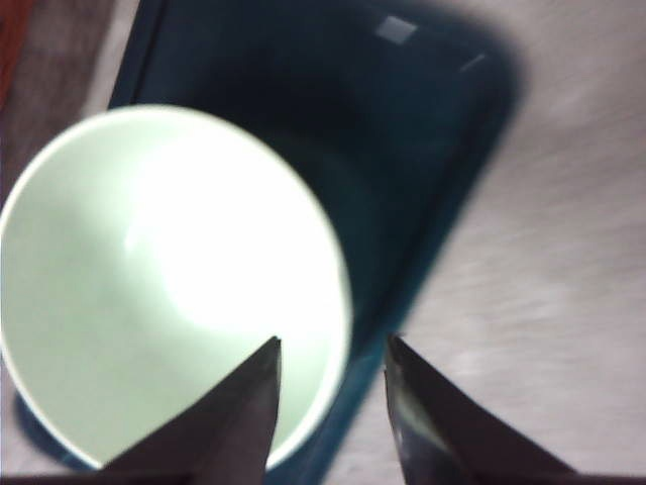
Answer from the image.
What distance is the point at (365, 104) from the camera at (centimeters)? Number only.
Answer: 19.1
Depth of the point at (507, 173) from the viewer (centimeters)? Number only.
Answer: 18.8
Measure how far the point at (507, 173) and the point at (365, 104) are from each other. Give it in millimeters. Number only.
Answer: 65
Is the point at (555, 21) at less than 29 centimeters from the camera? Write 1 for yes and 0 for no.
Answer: 1
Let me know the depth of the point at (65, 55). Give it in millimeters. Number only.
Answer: 209
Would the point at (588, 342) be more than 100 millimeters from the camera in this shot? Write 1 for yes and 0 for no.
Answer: 1
